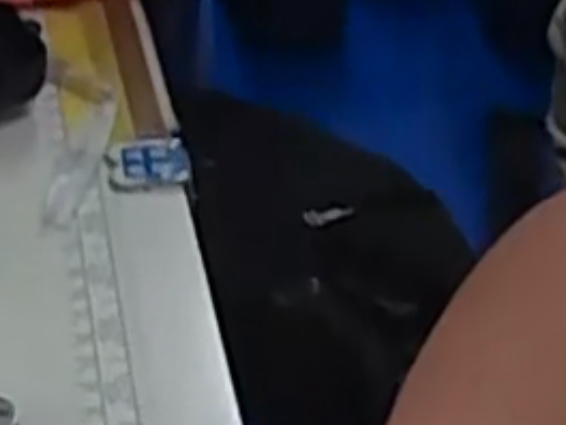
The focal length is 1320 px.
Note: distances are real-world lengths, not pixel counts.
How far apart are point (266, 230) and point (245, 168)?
0.103 feet

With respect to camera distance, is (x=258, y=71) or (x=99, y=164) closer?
(x=99, y=164)

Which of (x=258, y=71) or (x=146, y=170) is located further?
(x=258, y=71)

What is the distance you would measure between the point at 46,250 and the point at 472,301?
0.14 metres

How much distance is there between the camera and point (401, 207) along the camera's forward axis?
2.032 feet

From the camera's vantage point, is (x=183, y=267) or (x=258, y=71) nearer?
(x=183, y=267)

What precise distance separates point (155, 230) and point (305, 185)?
16.8 cm

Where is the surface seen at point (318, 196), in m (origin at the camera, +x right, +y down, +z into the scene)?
(0.015, -0.007, 0.591)

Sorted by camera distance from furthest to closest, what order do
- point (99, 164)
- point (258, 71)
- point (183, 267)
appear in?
point (258, 71) → point (99, 164) → point (183, 267)

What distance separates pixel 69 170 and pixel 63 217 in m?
0.03

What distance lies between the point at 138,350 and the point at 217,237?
181 mm

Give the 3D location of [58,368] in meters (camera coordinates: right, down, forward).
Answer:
(-0.066, 0.046, 0.384)

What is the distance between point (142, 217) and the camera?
436mm

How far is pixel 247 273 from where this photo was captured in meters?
0.57

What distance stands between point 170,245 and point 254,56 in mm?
558

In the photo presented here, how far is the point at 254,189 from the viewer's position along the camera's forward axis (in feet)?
1.92

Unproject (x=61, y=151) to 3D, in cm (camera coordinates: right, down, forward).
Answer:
(-7.9, -2.2, 46.3)

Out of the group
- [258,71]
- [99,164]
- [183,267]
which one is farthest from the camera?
[258,71]

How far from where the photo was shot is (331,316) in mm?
570

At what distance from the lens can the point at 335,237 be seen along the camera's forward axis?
581 mm

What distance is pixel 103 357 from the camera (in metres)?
0.39

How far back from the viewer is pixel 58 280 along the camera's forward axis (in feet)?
1.36

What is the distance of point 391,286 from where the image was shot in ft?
1.87
